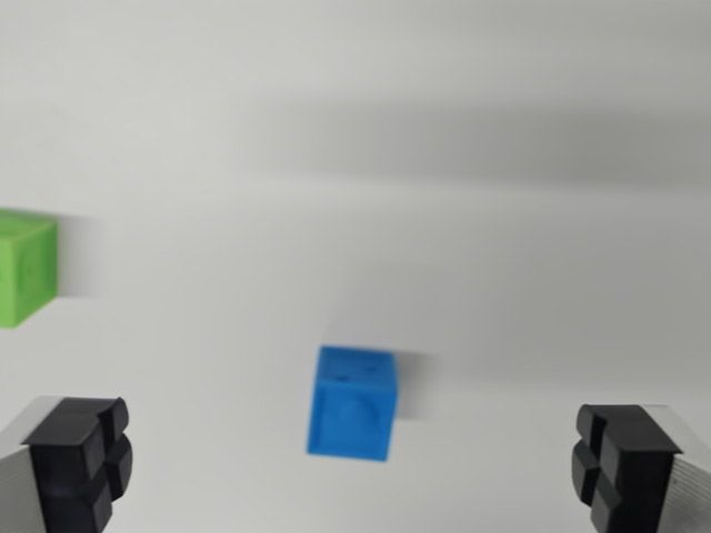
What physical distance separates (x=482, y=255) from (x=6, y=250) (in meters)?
0.291

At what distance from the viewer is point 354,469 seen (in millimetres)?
432

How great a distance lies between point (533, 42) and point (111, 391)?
370 millimetres

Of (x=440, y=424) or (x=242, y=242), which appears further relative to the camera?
(x=440, y=424)

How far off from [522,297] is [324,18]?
0.732ft

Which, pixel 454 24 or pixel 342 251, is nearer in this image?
pixel 454 24

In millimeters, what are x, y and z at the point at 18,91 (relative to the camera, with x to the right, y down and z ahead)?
(-212, -108, 347)

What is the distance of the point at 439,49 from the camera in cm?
34.5

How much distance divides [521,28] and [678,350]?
0.251 m

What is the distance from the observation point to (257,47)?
0.342m

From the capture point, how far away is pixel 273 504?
44.0 cm

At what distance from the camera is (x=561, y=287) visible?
0.392 meters

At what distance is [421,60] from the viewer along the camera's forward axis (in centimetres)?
34.6

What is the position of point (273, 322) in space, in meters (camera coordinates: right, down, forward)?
(-0.064, 0.038, 0.395)

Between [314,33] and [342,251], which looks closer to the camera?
[314,33]

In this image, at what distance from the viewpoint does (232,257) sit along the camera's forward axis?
38.0 cm

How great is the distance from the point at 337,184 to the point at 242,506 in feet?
0.862

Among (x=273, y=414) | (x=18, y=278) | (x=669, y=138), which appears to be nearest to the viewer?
(x=18, y=278)

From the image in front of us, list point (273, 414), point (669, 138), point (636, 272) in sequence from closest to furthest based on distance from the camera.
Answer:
1. point (669, 138)
2. point (636, 272)
3. point (273, 414)

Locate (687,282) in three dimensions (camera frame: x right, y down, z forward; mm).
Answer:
(223, 10, 392)

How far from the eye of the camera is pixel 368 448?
0.366m

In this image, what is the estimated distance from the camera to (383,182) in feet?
1.207

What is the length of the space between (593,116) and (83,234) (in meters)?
0.339
